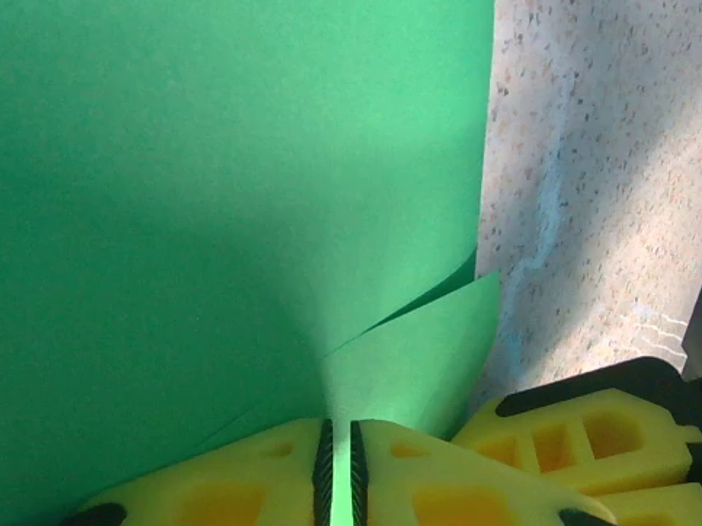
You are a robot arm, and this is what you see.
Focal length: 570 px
How far does the green sheet at (176, 125) sit from the gripper fingertips? Use centimetres. Answer in JSON.
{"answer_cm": 5.9}
